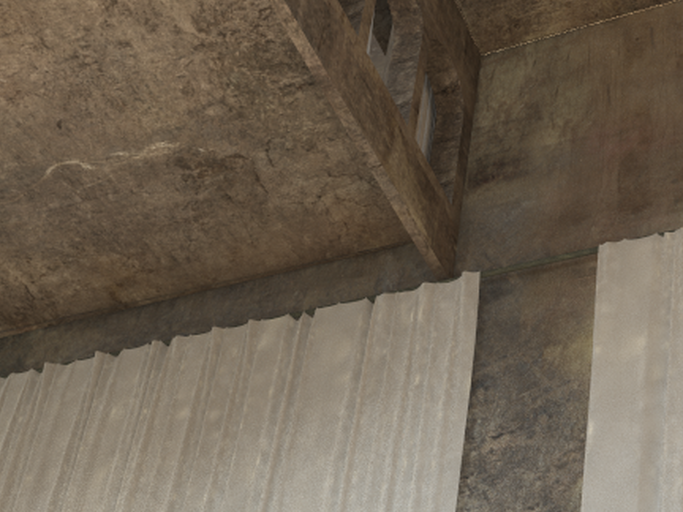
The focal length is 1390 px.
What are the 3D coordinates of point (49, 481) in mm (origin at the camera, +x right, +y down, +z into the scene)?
(-2469, 1892, 11889)

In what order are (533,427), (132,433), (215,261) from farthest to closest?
1. (215,261)
2. (132,433)
3. (533,427)

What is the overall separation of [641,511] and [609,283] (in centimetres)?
211

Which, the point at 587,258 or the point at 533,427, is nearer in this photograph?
the point at 533,427

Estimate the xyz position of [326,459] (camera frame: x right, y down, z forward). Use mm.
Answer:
(-126, 1521, 10570)

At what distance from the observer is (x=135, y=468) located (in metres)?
11.4

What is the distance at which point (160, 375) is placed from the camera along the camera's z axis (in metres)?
12.1

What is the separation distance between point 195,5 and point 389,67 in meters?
1.94

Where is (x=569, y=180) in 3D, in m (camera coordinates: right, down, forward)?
(1.87, -0.61, 11.67)

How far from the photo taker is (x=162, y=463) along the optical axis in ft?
37.3

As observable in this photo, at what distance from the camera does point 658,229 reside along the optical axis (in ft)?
35.6

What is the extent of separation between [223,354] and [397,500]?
256 cm

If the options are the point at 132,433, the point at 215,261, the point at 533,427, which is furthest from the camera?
the point at 215,261

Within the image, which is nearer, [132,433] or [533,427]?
[533,427]

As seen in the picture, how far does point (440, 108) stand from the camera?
12.7m

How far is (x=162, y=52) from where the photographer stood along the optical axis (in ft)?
36.1

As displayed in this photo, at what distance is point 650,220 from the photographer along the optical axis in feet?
35.9

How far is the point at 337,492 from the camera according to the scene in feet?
33.8

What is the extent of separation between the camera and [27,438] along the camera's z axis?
40.7 feet

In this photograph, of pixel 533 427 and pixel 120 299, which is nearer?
pixel 533 427

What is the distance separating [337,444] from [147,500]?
1.70 meters

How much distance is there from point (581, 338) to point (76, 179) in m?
4.46

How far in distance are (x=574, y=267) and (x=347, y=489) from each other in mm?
2520
